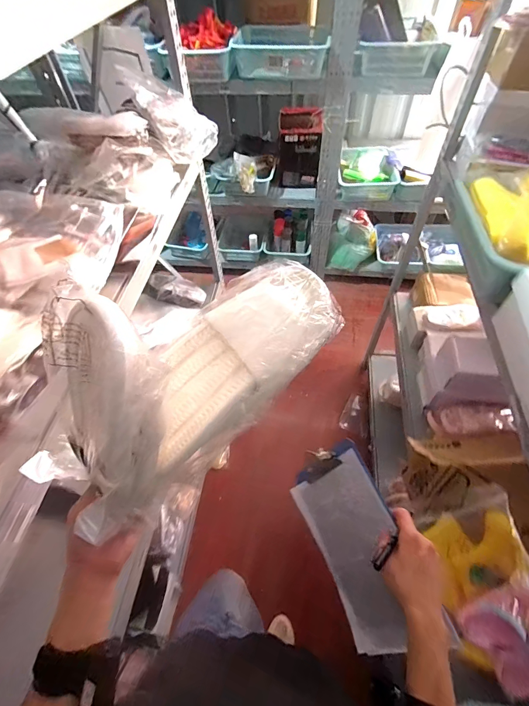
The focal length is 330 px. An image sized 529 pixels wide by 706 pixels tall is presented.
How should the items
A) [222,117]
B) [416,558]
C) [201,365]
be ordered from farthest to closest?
1. [222,117]
2. [416,558]
3. [201,365]

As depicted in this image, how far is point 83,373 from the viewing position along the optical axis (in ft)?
0.837

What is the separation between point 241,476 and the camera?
4.909 feet

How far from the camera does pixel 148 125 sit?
816 millimetres

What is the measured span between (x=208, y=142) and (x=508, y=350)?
0.878 m

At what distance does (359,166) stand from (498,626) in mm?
1765

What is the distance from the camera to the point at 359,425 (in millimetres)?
1655

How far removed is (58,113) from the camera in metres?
0.862

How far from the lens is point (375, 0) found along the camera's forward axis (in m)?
1.108

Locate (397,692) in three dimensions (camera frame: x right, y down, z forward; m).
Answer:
(0.159, 0.407, 0.390)

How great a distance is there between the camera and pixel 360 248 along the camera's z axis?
1.907 m

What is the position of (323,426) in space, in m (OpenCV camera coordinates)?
(0.281, 0.351, 1.558)

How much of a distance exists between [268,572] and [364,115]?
225.9 cm

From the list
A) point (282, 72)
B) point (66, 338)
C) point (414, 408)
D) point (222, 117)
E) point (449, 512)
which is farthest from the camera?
point (222, 117)

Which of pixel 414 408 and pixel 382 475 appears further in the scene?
pixel 382 475

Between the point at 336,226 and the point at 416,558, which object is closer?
the point at 416,558

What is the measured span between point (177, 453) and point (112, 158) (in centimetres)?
75.7

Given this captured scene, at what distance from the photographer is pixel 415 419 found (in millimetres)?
1030

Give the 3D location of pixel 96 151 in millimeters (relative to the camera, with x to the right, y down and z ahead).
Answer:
(-389, -468, 756)

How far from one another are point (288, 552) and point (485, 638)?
2.475ft

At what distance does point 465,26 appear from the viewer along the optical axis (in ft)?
3.608

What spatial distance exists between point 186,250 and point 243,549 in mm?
1639

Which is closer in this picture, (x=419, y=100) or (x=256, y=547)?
(x=256, y=547)
